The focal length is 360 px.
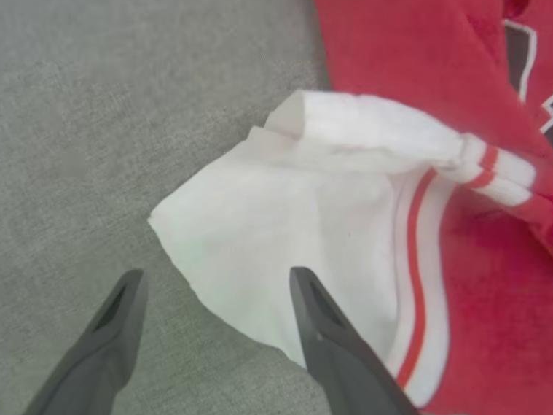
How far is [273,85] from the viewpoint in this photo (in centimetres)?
17.2

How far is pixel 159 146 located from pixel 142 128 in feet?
0.041

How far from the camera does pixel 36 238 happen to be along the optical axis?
0.503 feet

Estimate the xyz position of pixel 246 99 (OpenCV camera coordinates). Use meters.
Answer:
(-0.015, -0.052, 0.170)

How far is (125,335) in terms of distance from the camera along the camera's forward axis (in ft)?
0.248

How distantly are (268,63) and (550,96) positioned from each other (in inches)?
4.96

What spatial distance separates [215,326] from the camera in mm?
155

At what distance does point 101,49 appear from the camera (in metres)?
0.174

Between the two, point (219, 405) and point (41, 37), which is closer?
point (219, 405)

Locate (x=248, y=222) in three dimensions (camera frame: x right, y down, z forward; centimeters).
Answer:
(-1.2, 0.7, 15.4)

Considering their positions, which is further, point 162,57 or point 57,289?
point 162,57

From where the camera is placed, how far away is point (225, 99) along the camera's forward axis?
6.70 inches

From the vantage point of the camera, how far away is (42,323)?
0.483 feet

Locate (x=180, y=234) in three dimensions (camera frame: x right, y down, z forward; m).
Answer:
(-0.043, 0.012, 0.156)

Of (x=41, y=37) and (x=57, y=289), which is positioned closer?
(x=57, y=289)

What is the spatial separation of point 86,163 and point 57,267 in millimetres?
52

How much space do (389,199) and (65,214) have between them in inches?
5.73

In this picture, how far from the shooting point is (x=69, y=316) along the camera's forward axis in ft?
0.489

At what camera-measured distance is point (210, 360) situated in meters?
0.152

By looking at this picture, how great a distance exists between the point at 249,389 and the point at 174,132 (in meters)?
0.123

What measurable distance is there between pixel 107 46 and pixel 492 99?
7.02 inches
